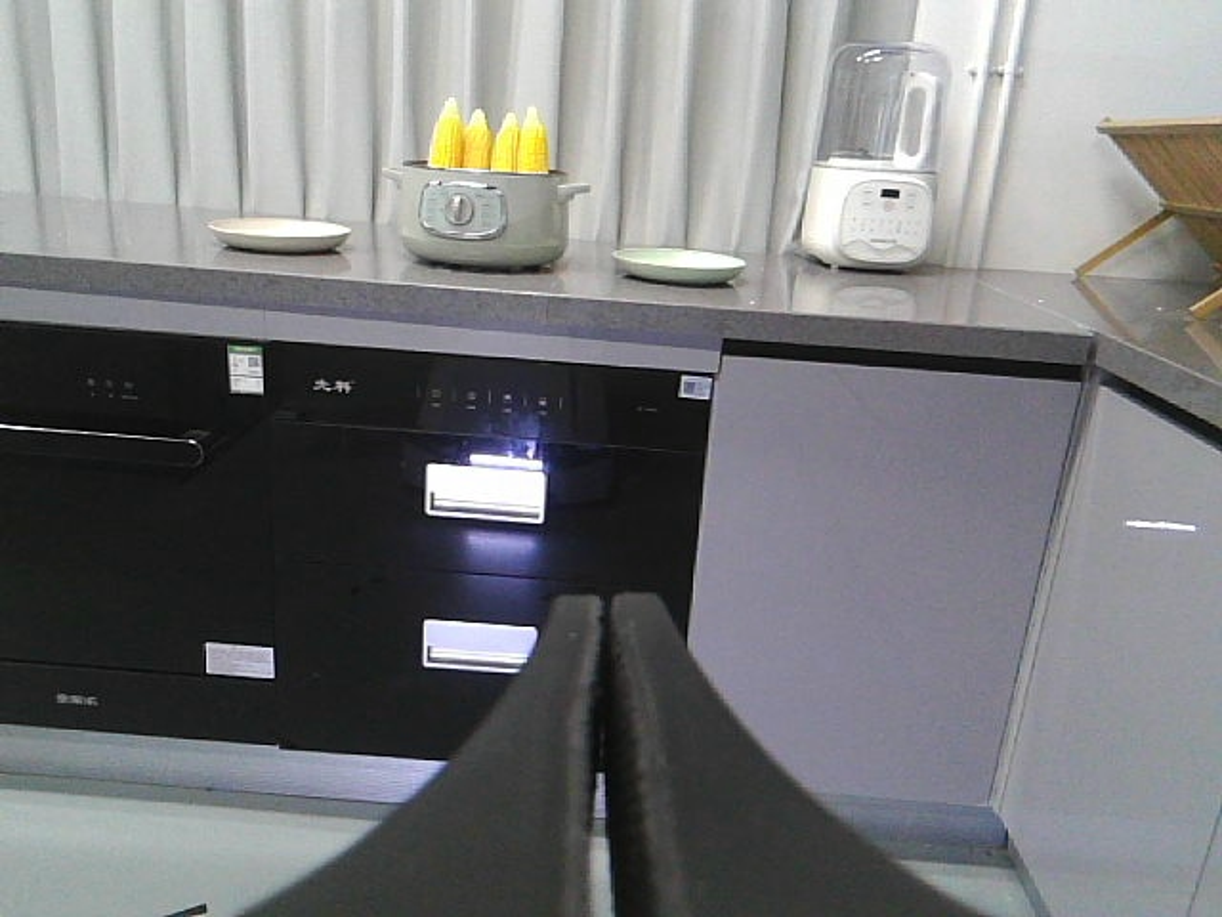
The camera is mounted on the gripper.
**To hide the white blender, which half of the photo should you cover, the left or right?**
Right

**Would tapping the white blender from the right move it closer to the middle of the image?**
Yes

